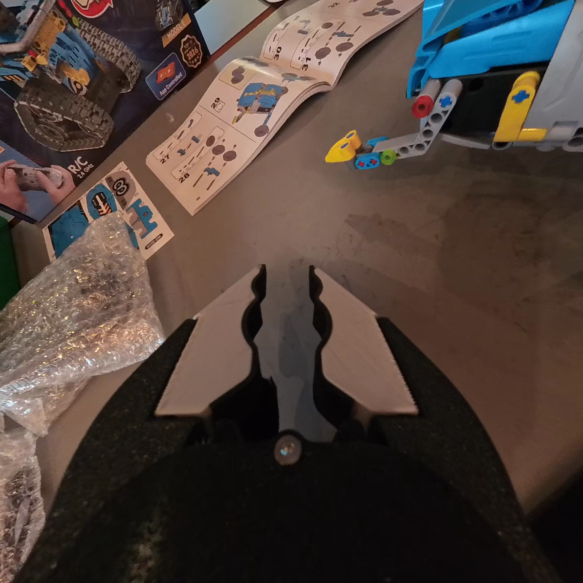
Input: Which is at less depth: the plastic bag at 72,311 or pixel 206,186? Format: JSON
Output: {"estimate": "plastic bag at 72,311"}
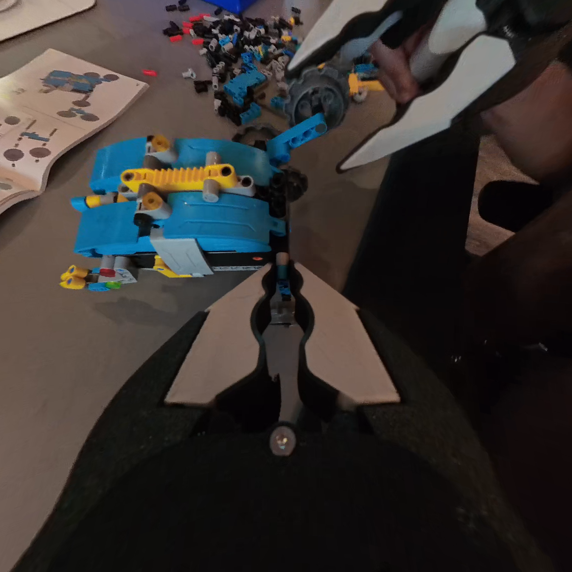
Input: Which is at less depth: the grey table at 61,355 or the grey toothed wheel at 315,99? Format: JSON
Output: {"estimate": "grey toothed wheel"}
